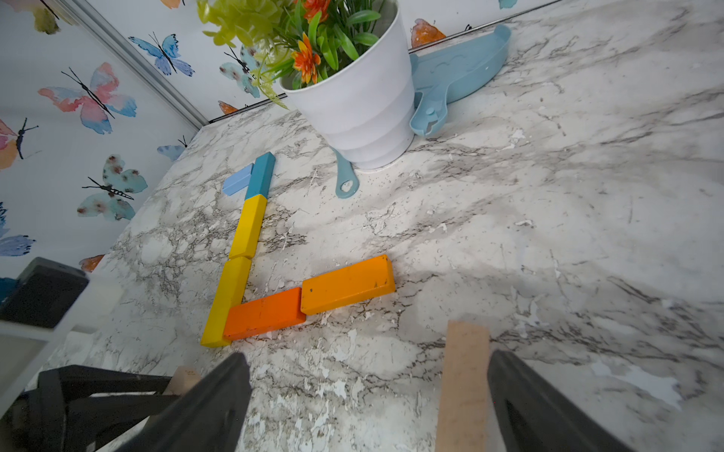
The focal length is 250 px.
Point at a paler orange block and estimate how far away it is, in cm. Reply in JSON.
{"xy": [360, 281], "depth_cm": 21.7}
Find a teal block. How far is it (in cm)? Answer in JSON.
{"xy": [260, 182], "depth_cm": 37.3}
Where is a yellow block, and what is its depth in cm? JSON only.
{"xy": [235, 275], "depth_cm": 29.2}
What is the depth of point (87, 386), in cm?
17.5
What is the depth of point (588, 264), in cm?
16.5
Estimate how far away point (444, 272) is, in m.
0.204
